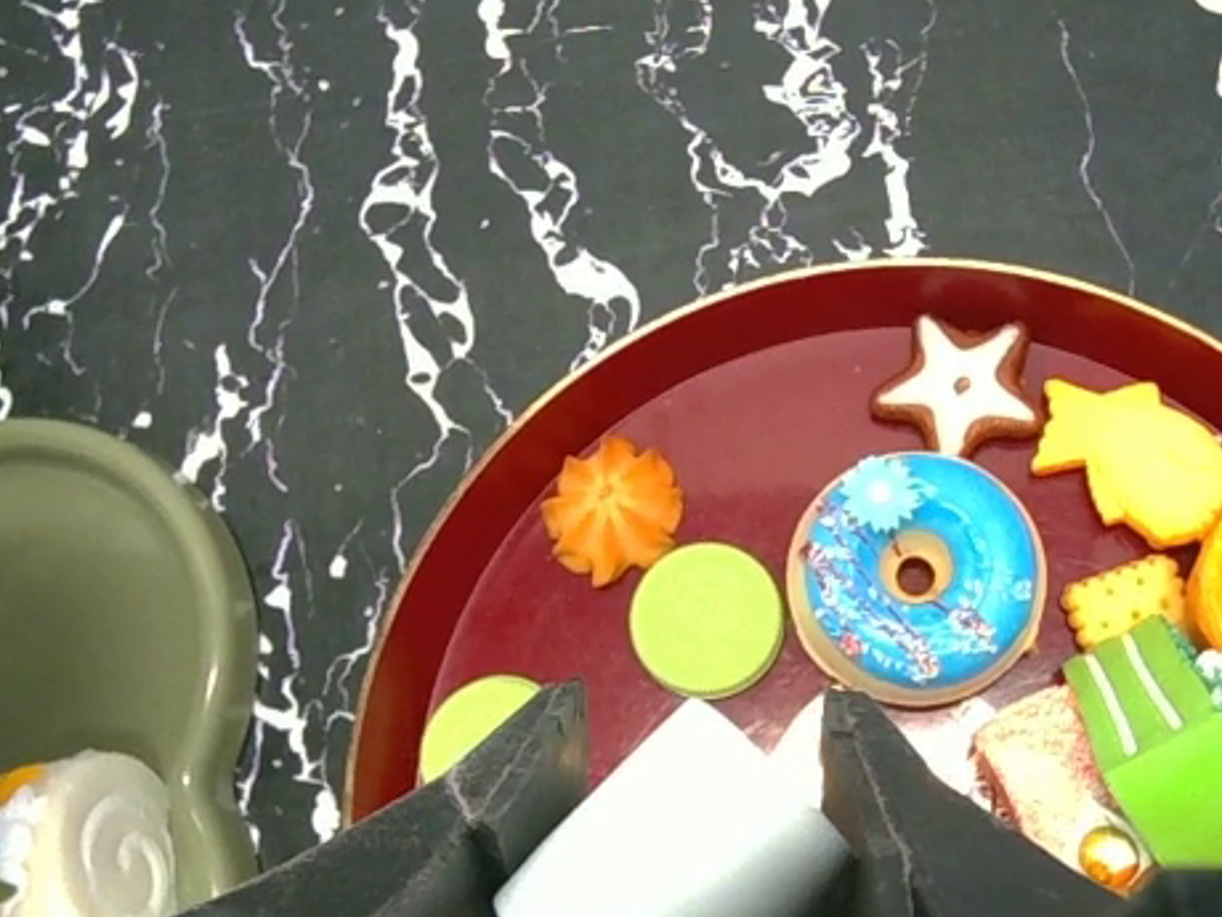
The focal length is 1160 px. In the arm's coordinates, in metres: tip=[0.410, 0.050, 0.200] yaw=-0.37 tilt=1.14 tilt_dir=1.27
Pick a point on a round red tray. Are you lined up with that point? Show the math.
Round red tray: pixel (737, 386)
Going straight down, the gripper lands at: (822, 809)
Offset right in the picture: about -0.022 m
Offset up in the picture: about 0.127 m
Picture right, in the arm's axes = (cos(yaw), sin(yaw)) = (cos(-0.37), sin(-0.37)) = (0.932, -0.362)
Picture up, in the arm's axes = (-sin(yaw), cos(yaw)) = (0.362, 0.932)
Move = offset right * picture right + offset up * picture up = -0.022 * (0.932, -0.362) + 0.127 * (0.362, 0.932) = (0.025, 0.126) m
Target = tip + move = (0.410, 0.050) + (0.025, 0.126) = (0.435, 0.176) m
Distance to move = sqrt(0.025^2 + 0.126^2) = 0.128 m
Lined up (within 0.02 m)? 0.128 >= 0.02, so no
